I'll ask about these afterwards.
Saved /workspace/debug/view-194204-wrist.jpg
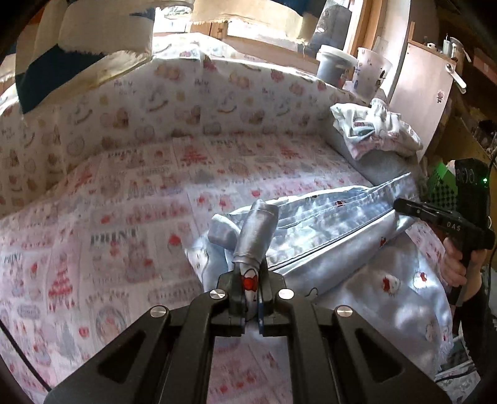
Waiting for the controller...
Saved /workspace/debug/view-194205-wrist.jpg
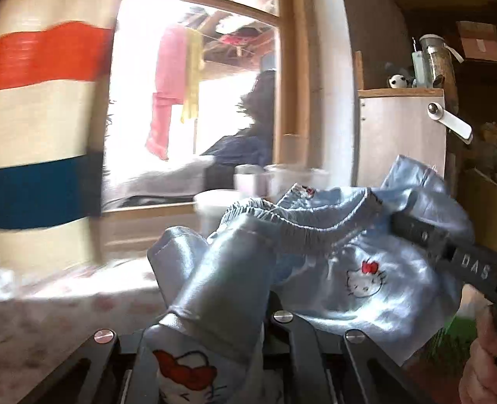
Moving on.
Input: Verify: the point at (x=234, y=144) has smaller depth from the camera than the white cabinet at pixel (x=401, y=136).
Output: No
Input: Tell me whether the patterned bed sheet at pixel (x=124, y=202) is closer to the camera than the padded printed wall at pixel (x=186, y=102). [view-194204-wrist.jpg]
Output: Yes
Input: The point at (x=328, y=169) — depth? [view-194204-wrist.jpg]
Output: Depth: 333 mm.
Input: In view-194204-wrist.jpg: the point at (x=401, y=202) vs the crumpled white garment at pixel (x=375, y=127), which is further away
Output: The crumpled white garment at pixel (x=375, y=127) is further away.
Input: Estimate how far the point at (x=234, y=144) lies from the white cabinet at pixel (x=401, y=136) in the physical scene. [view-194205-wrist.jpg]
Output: Around 492 mm, point to point.
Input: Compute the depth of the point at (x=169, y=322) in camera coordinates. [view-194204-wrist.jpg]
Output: The depth is 62 mm.
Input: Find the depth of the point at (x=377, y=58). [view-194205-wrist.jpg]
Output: Its depth is about 433 mm.
